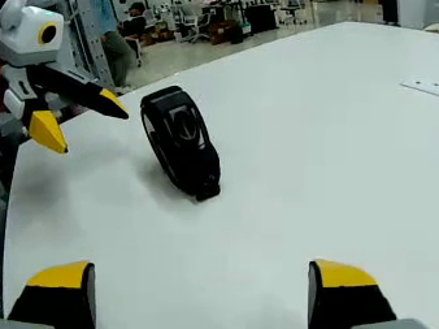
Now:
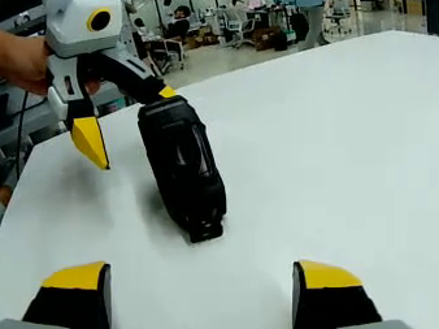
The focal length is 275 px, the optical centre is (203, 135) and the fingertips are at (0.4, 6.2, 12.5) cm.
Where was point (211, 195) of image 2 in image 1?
[207, 162]
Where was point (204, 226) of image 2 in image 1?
[204, 187]
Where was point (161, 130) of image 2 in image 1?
[169, 115]
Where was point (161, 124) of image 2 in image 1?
[167, 107]
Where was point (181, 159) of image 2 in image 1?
[187, 133]
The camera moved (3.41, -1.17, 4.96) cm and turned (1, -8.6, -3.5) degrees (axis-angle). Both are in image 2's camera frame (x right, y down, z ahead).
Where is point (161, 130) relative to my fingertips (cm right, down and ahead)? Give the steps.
Same point in image 1: (169, 115)
Lens distortion: small
With the camera's turn undone = (169, 115) rotated by (-1, 8.6, 3.5) degrees = (212, 119)
Disparity in x = 212 - 161 = 51 px
Pixels from centre = 212 - 203 = 9 px
Depth = (focal length * move right - pixels from centre * move ahead) / disparity = (275 * 3.41 - 9 * 4.96) / 51 = (937.75 - 44.64) / 51 = 893.11 / 51 = 17.5 cm
Right of the camera = (x - centre x) * depth / focal length = (161 - 203) * 17.5 / 275 = -2.7 cm
Down from the camera = (y - centre y) * depth / focal length = (130 - 135) * 17.5 / 275 = -0.3 cm
Offset = (right, down, depth) - fingertips = (-2.7, -0.3, 17.5) - (0.4, 6.2, 12.5) = (-3.1, -6.5, 5.0) cm
Would the fingertips close on that exact spot? no
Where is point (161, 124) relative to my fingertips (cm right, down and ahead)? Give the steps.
Same point in image 1: (167, 107)
Lens distortion: small
With the camera's turn undone = (167, 107) rotated by (-1, 8.6, 3.5) degrees = (210, 111)
Disparity in x = 210 - 161 = 49 px
Pixels from centre = 210 - 203 = 7 px
Depth = (focal length * move right - pixels from centre * move ahead) / disparity = (275 * 3.41 - 7 * 4.96) / 49 = (937.75 - 34.72) / 49 = 903.03 / 49 = 18.4 cm
Right of the camera = (x - centre x) * depth / focal length = (161 - 203) * 18.4 / 275 = -2.8 cm
Down from the camera = (y - centre y) * depth / focal length = (124 - 135) * 18.4 / 275 = -0.7 cm
Offset = (right, down, depth) - fingertips = (-2.8, -0.7, 18.4) - (0.4, 6.2, 12.5) = (-3.2, -6.9, 5.9) cm
Would the fingertips close on that exact spot? no
